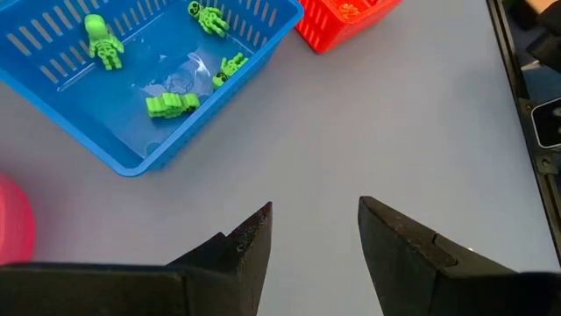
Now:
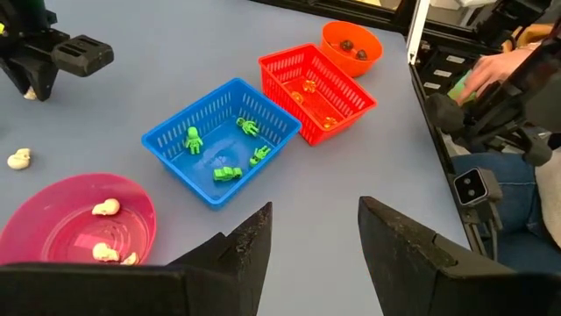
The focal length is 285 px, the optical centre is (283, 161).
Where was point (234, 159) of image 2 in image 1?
[186, 78]
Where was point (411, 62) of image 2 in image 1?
out of view
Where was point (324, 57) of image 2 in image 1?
out of view
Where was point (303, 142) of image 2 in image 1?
[304, 47]
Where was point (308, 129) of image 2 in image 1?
[313, 22]
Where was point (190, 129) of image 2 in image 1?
[90, 19]
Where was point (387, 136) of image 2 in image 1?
[435, 38]
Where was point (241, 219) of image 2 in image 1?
[200, 183]
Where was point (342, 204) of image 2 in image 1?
[364, 150]
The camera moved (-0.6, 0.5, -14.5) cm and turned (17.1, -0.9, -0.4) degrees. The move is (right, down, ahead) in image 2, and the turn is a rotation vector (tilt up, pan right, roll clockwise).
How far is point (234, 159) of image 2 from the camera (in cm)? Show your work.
In image 1: (186, 78)
Lens distortion: small
Corrected for the turn = (186, 78) rotated by (-17.1, 0.9, 0.4) degrees = (195, 165)
Disparity in x = 195 - 234 = -39 px
Pixels from centre = 195 - 283 = -88 px
Depth = (focal length × move right - pixels from centre × move ahead) / disparity = (285 × (-0.6) - (-88) × (-14.5)) / (-39) = (-171 - 1276) / (-39) = -1447 / (-39) = 37.1 cm
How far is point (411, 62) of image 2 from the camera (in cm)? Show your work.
In image 1: out of view, so can't triangulate
Estimated depth ≈ 59.2 cm
